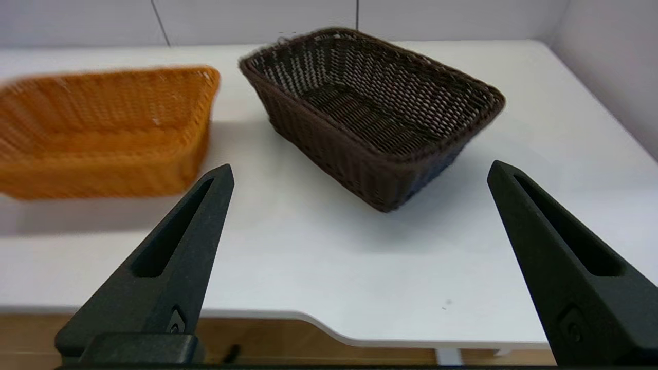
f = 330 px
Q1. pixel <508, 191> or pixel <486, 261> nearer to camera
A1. Pixel <508, 191>.

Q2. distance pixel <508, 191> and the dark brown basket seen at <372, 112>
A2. 0.368 m.

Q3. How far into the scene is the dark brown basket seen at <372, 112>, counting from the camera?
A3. 0.461 m.

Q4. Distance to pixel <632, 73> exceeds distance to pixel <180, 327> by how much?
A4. 0.388 m.

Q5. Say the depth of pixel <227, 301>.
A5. 0.277 m.

